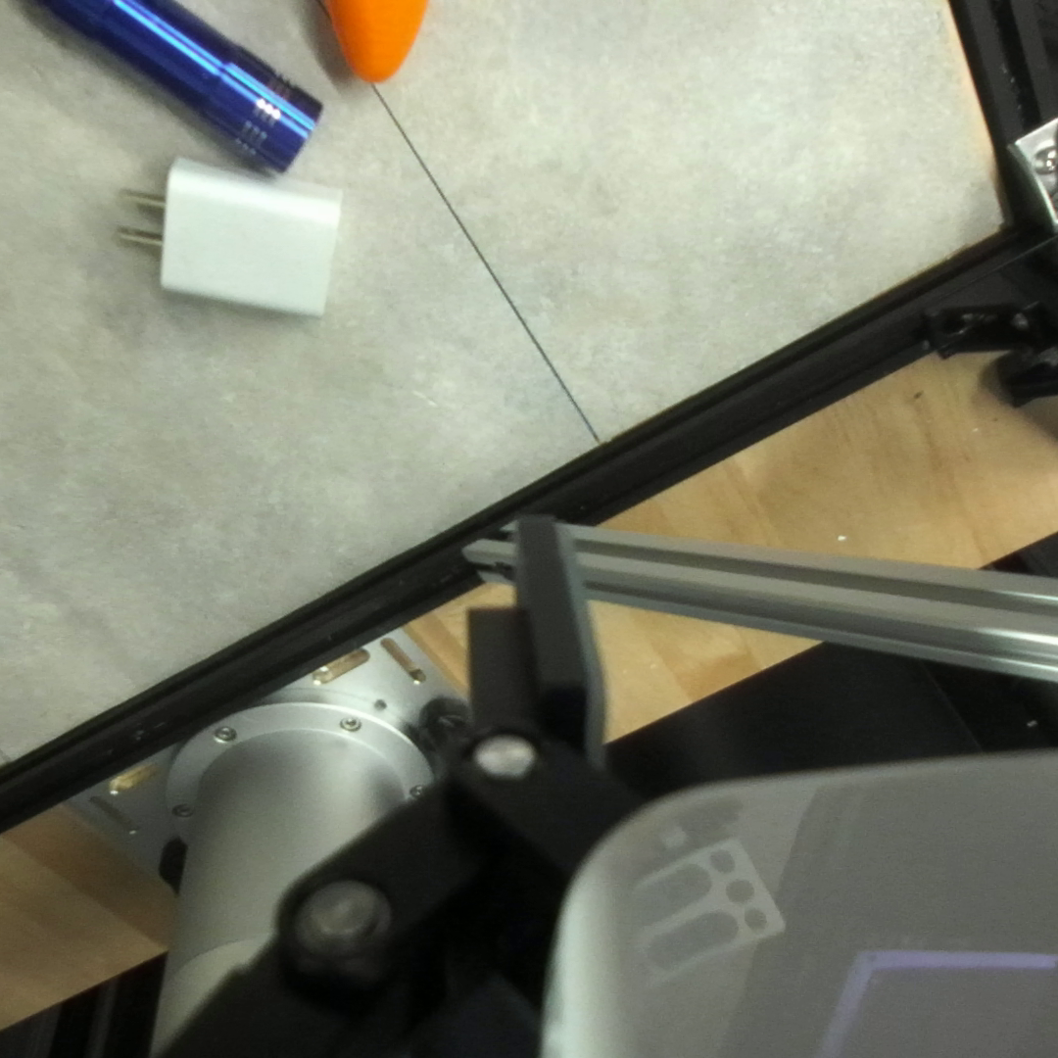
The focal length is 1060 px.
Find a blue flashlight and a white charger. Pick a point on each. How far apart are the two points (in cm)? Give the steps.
Blue flashlight: at (244, 74), depth ≈ 30.5 cm
White charger: at (250, 225), depth ≈ 32.2 cm
Offset in the image plane ≈ 3.9 cm
Depth offset = 32.2 − 30.5 = 1.7 cm
Straight-line distance = √(offset in the image plane² + depth offset²) = √(3.9² + 1.7²) = 4.3 cm
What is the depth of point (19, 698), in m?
0.456
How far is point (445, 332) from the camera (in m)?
0.375
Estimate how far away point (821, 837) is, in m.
0.077
